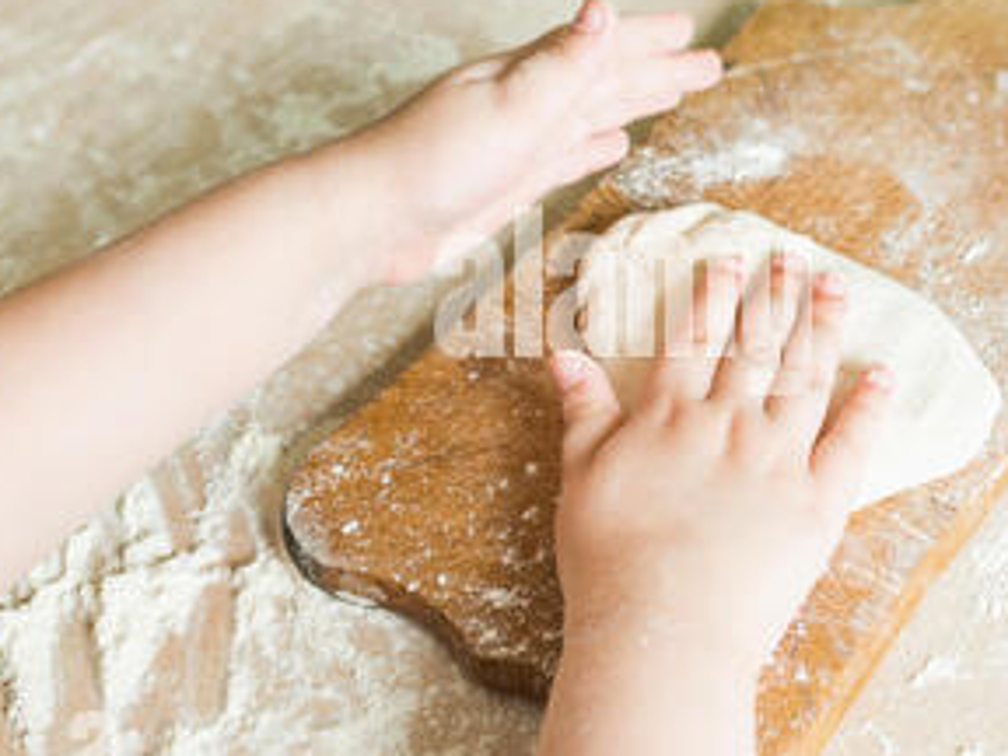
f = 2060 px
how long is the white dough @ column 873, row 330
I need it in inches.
Around 5.2 inches
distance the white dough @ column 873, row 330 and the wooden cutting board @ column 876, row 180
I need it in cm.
Around 6.9 centimetres
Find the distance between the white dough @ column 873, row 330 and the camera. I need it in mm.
Around 632 millimetres
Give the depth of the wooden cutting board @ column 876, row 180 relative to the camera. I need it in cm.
Around 67.9 centimetres
